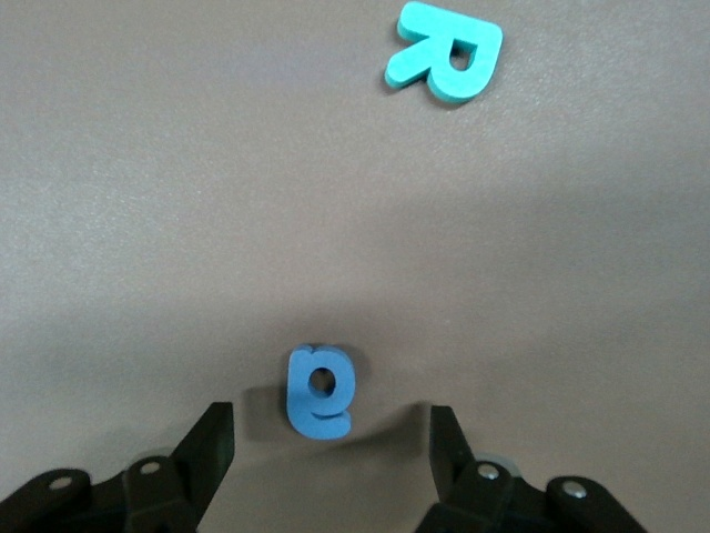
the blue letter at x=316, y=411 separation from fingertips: 1.9 cm
